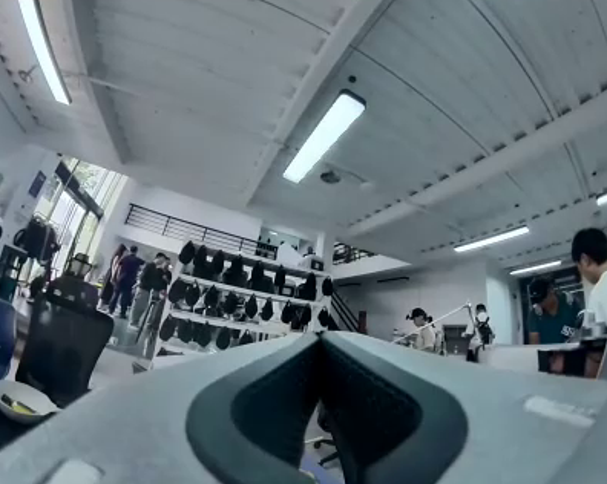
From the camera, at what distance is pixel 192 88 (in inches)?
68.12

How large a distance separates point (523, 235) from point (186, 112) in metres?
5.805

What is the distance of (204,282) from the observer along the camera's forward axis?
8.474 ft

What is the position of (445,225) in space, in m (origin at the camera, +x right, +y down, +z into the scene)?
(2.449, -0.244, 3.583)

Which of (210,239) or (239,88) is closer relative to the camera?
(239,88)

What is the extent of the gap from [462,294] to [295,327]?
171.94 inches

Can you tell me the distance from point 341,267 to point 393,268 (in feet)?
5.423

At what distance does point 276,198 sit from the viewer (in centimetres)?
353.5

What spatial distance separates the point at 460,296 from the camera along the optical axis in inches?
193.02

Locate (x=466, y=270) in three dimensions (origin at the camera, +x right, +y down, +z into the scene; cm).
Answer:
(394.9, 77.0, 488.9)

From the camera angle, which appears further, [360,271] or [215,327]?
[360,271]

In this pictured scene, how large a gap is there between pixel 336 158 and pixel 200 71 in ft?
5.261

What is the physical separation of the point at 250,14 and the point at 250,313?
2.871m

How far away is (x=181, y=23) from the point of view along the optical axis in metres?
1.153

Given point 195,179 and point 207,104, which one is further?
point 195,179

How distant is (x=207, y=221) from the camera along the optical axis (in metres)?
7.772

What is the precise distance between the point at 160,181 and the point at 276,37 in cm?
270.7

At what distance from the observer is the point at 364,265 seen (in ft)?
20.458

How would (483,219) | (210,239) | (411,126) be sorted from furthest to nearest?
(210,239), (483,219), (411,126)

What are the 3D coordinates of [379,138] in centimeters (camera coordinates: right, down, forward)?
(73.6, -100.9, 204.5)

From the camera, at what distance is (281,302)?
301.5 cm

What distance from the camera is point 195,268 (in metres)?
2.587

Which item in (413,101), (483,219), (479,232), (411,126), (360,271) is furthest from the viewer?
(360,271)
